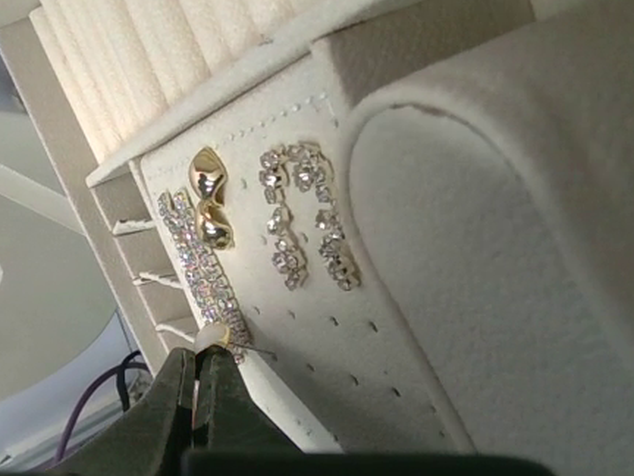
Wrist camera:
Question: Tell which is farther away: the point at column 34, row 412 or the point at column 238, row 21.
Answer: point at column 34, row 412

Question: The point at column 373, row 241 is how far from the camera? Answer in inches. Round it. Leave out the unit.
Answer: 3

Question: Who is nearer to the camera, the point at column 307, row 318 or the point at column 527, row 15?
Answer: point at column 527, row 15

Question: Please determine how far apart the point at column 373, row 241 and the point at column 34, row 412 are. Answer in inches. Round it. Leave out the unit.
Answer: 33

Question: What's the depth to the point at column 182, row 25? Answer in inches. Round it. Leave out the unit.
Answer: 5

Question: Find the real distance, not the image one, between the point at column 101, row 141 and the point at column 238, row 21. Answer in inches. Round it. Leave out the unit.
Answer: 5

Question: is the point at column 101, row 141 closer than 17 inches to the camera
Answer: Yes.

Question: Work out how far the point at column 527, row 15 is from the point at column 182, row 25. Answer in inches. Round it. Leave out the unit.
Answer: 3

